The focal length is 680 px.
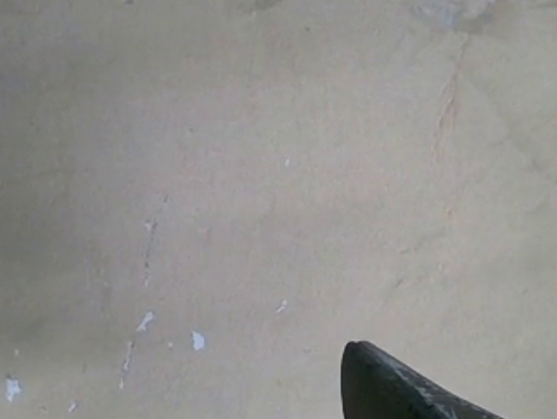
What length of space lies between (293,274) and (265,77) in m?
0.082

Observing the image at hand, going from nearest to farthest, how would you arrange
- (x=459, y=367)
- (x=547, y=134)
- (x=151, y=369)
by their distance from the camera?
(x=151, y=369) → (x=459, y=367) → (x=547, y=134)

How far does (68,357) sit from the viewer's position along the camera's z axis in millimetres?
237

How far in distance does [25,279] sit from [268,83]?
12.6 cm

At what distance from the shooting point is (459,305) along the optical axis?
0.300 m

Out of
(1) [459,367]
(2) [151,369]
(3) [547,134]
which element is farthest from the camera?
(3) [547,134]

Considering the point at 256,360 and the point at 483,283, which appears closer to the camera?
the point at 256,360

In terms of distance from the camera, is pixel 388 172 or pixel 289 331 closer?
pixel 289 331

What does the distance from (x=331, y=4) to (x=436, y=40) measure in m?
0.053

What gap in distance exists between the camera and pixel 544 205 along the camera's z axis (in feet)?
1.064

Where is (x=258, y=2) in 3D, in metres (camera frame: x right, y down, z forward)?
(-0.009, -0.086, 0.287)

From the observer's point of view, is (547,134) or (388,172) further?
(547,134)

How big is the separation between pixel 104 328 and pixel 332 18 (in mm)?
163

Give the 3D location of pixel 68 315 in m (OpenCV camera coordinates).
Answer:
(-0.078, 0.039, 0.239)

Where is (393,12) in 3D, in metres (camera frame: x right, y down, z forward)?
(0.050, -0.086, 0.311)

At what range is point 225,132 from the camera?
27.3cm

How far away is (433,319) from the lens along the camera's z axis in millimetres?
295

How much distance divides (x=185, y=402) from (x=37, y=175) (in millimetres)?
102

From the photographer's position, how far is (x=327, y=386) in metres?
0.272

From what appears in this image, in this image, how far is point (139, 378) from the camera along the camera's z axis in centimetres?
24.5

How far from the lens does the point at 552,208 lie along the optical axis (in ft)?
1.069

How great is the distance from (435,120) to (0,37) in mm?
186

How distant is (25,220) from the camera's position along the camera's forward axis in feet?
0.784
